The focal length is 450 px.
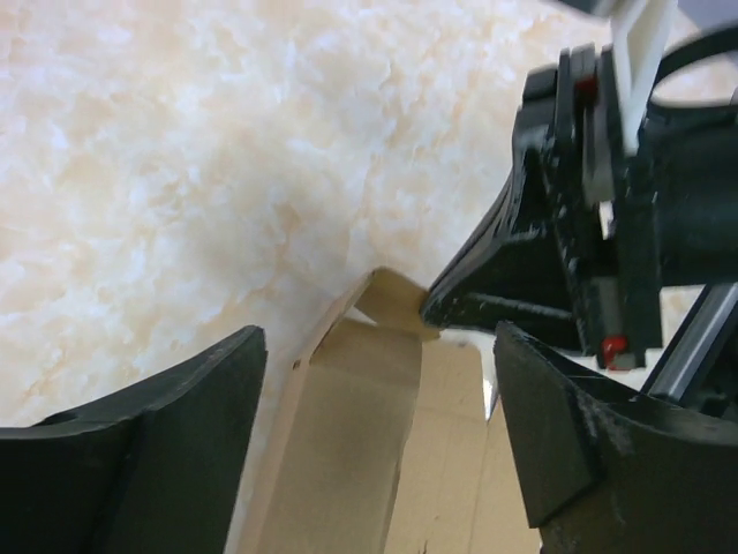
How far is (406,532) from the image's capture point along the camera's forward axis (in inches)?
11.03

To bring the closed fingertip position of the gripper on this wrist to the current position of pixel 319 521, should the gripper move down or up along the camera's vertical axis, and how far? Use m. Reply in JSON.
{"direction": "down", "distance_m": 0.073}

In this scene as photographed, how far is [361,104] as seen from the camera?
33.3 centimetres

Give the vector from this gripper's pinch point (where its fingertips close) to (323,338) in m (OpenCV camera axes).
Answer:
(-0.024, 0.009, 0.056)

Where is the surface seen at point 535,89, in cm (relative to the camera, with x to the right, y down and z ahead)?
(5.3, -6.2, 14.7)

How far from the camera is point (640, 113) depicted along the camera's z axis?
0.389 feet

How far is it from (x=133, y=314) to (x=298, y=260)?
0.343 feet

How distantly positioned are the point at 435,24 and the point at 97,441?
38.9cm

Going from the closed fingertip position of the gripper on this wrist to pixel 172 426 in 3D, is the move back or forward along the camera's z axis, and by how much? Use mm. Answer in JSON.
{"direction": "back", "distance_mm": 67}

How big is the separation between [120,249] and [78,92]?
4.25 inches

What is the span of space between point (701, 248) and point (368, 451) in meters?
0.136

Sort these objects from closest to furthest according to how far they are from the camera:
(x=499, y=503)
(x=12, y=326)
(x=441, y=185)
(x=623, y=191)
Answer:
(x=623, y=191)
(x=12, y=326)
(x=499, y=503)
(x=441, y=185)

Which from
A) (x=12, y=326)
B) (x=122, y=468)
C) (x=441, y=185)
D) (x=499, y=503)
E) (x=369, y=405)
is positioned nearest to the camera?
(x=122, y=468)

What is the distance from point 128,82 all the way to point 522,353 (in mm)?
307

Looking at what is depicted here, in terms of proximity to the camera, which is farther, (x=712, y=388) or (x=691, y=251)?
(x=712, y=388)

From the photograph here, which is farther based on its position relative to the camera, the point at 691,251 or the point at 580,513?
the point at 691,251

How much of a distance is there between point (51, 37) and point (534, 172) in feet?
1.063

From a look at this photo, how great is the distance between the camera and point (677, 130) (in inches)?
5.35

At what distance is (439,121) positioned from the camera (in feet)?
1.135

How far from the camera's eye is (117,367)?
0.261 metres

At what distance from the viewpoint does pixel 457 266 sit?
0.199 metres

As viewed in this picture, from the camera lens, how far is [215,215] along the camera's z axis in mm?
292

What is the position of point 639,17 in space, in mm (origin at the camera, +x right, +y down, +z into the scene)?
(64, -63, 107)

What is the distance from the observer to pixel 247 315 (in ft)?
0.932

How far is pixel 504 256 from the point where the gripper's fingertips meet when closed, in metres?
0.060

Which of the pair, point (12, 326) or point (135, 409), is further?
point (12, 326)

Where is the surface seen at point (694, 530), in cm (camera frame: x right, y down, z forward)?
(4.1, 3.2, 5.7)
